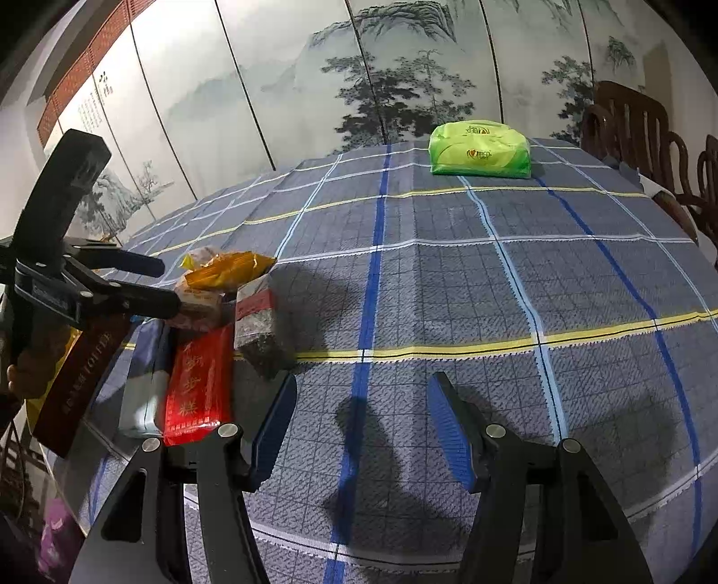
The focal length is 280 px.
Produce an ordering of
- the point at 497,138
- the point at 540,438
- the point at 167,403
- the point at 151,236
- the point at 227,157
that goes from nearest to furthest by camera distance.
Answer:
the point at 540,438 < the point at 167,403 < the point at 497,138 < the point at 151,236 < the point at 227,157

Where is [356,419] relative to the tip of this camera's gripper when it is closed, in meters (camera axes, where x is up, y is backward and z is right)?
(-0.023, -0.005, -0.003)

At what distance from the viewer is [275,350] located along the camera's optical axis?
15.2cm

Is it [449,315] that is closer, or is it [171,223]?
[449,315]

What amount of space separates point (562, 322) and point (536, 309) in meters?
0.02

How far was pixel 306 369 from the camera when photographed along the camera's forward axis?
16.5 cm

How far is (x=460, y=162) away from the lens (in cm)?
30.4

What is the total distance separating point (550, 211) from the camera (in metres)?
0.22

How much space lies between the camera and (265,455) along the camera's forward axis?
0.237 ft

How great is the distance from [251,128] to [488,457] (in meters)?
1.28

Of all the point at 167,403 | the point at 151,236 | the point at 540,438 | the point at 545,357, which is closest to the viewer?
the point at 540,438

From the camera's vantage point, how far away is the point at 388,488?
10.5 centimetres

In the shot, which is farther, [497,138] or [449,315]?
[497,138]

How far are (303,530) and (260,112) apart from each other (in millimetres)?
1253

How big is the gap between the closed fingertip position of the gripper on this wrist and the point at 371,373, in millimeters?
24

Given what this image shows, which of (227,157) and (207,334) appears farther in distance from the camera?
(227,157)

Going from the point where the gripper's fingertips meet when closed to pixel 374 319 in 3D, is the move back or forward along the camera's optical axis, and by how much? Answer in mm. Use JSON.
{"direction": "forward", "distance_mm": 51}

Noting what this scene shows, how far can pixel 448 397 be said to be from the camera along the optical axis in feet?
0.31

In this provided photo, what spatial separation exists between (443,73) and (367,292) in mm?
1031

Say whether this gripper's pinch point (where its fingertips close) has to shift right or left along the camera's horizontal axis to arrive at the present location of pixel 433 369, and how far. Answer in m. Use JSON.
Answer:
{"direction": "right", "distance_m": 0.039}

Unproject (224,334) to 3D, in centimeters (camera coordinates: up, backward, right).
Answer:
(-2.2, -19.1, -10.3)

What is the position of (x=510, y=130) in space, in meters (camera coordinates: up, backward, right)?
(0.233, -0.278, 0.202)

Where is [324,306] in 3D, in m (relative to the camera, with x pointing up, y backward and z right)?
(-0.002, -0.201, -0.026)

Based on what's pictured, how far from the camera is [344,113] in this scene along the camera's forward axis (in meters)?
0.87

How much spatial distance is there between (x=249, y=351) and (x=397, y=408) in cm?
8.7

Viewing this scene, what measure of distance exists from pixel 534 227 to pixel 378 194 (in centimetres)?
19.0

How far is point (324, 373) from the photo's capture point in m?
0.16
